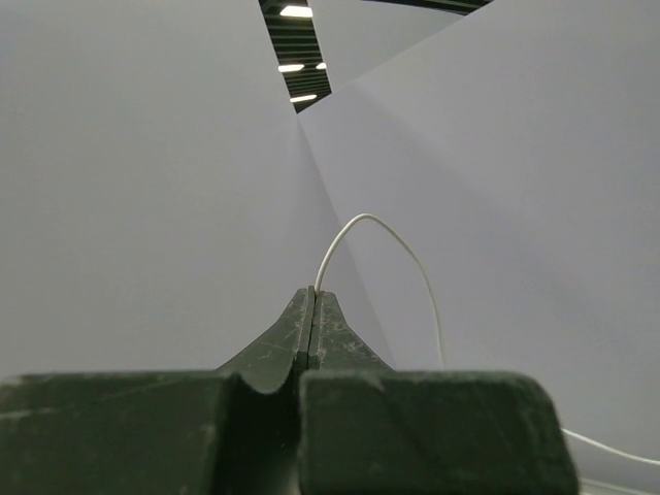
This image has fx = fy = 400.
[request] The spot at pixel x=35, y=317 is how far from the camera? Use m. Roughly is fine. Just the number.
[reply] 0.53
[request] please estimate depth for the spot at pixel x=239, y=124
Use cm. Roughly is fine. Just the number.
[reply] 86
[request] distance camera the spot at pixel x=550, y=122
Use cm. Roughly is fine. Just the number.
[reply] 67
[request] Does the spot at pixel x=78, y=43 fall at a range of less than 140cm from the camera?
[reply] yes
